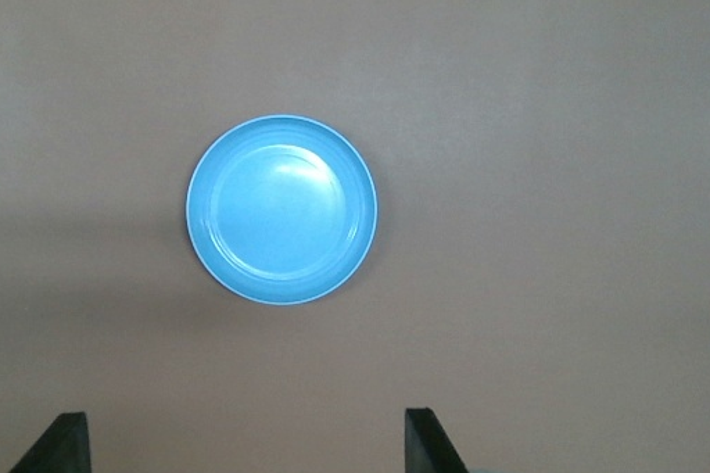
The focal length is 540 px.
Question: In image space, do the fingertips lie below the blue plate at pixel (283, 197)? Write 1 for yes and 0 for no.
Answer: 1.

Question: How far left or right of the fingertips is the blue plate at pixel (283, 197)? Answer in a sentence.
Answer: To be in line with the blue plate, the fingertips should slide 1.4 cm to the right.

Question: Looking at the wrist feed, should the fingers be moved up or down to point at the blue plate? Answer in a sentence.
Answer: For the jaws to point directly at the blue plate, the camera frame direction is up.

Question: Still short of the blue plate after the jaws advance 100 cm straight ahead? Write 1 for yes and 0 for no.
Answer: 0

